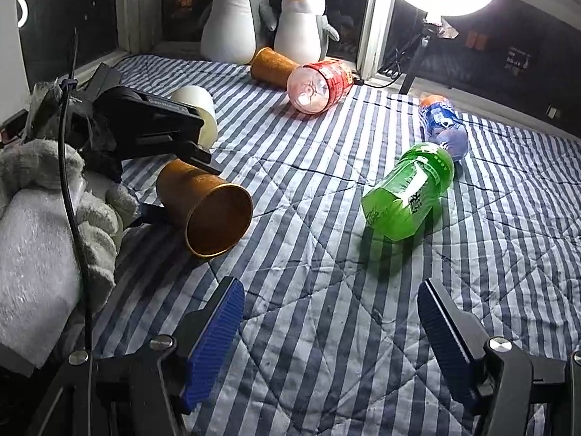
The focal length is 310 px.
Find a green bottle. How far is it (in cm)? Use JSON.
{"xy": [399, 204], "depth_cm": 28.5}
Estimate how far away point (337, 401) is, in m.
0.191
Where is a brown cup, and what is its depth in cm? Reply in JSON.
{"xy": [212, 211], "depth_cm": 28.7}
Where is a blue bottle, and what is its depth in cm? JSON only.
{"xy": [441, 123], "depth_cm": 42.7}
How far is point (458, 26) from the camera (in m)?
0.627
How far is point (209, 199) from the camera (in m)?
0.284
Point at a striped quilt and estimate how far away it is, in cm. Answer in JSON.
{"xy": [329, 401], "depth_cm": 19.0}
